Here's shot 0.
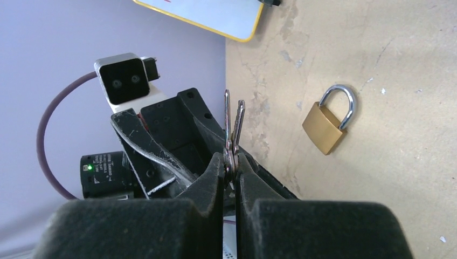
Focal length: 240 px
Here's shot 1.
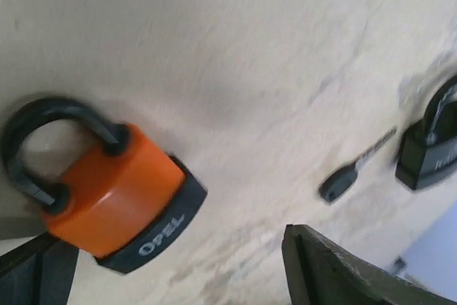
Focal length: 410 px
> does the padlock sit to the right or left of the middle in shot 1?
left
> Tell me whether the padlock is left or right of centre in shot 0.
right
